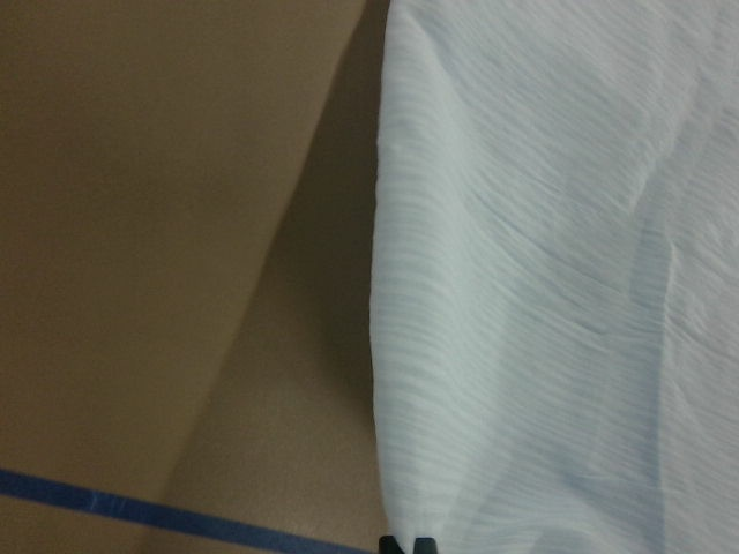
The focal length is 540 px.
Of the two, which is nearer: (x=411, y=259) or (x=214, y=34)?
(x=411, y=259)

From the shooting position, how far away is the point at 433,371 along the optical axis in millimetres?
181

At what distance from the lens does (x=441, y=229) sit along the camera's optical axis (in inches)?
8.07

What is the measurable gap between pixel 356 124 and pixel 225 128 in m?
0.056

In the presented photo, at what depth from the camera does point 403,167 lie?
0.204m

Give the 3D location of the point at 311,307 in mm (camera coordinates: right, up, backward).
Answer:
(-26, -12, -237)

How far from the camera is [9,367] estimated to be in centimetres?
20.3

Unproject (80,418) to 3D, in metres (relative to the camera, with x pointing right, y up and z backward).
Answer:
(-0.115, -0.055, -0.213)

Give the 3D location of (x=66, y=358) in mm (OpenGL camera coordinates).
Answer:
(-119, -31, -210)

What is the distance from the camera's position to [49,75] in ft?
0.654

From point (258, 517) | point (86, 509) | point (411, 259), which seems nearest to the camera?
point (411, 259)

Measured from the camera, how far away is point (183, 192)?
21.8 centimetres

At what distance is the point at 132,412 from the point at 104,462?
22 mm

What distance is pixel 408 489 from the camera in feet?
0.538

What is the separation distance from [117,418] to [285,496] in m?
0.080

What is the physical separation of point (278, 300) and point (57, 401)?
0.094 metres

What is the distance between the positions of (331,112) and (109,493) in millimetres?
183

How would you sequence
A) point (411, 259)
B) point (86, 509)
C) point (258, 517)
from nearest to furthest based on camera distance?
point (411, 259) < point (86, 509) < point (258, 517)

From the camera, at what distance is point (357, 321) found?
24.3 centimetres

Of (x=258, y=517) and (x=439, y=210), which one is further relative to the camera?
(x=258, y=517)

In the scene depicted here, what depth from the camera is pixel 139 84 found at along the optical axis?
20.9 cm

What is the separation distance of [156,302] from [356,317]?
0.277ft

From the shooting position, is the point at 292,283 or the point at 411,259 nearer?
the point at 411,259
